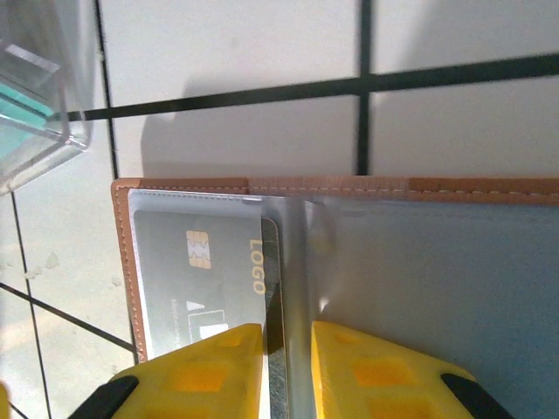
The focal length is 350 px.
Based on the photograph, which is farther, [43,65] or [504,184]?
[43,65]

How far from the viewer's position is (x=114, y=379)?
0.210 ft

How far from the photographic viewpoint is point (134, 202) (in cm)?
11.3

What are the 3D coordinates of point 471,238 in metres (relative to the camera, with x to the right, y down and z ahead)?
(0.039, 0.005, 0.069)

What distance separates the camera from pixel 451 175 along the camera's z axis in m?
0.072

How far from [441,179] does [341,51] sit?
0.037 m

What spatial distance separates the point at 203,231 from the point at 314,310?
0.038m

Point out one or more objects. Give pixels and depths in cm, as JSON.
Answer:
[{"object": "grey rectangular chip card", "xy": [205, 279], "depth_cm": 10.2}]

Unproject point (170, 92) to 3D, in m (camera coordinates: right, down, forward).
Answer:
(-0.035, -0.039, 0.112)

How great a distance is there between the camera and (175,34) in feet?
0.348

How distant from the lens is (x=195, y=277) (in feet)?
0.342

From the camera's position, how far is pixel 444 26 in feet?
0.223

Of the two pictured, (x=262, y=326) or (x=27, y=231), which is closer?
(x=262, y=326)

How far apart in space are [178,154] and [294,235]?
0.053 m

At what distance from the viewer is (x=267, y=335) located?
0.095 meters

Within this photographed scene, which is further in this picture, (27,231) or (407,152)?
(27,231)

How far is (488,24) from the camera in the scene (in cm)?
6.4
